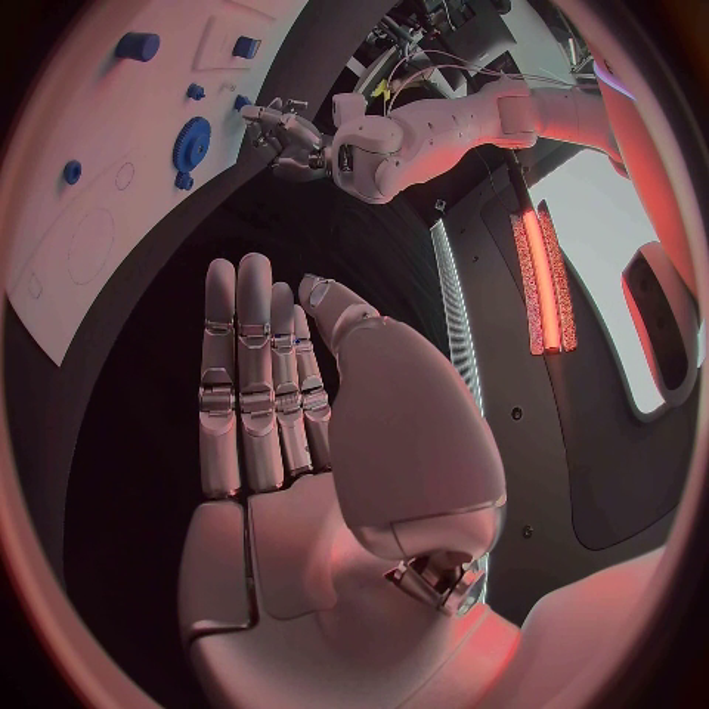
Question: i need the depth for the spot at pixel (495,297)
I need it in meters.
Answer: approximately 1.72 m

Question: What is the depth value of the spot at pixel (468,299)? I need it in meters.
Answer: approximately 2.03 m

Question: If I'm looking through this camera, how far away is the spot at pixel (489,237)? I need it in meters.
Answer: approximately 1.93 m

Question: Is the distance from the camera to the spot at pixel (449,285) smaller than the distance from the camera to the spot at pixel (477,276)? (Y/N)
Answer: N

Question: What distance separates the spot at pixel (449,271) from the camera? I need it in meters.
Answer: approximately 2.40 m

